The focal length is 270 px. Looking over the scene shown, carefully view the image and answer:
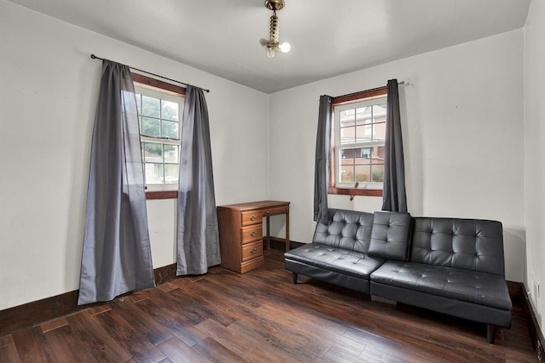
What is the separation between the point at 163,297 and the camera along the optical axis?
2.70m

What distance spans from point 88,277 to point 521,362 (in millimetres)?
3354

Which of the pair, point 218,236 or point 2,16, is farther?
point 218,236

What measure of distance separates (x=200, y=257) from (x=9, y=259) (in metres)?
1.68

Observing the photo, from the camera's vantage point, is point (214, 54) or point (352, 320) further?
point (214, 54)

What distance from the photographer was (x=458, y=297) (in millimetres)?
1988

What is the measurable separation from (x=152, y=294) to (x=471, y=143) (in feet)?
11.8

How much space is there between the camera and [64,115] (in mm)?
2379

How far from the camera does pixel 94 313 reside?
7.81ft

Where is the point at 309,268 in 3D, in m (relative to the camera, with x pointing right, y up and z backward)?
(0.39, -0.92, -2.83)

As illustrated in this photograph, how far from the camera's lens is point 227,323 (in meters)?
2.20

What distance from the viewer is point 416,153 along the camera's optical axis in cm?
303

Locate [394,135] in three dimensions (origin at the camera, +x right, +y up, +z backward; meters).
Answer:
(1.38, 0.52, -3.01)

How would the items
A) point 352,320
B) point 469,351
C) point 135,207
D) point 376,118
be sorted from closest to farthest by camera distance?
point 469,351, point 352,320, point 135,207, point 376,118

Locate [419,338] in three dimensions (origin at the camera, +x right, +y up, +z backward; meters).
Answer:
(1.09, -1.16, -1.97)

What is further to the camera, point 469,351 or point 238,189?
point 238,189

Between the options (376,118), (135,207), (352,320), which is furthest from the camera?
(376,118)

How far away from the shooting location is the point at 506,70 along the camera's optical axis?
253 cm

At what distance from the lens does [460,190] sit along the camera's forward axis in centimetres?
277

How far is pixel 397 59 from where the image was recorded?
3.14 m

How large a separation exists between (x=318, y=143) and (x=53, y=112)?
9.34 ft

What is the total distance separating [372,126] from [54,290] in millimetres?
3743

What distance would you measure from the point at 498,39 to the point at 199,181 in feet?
11.2
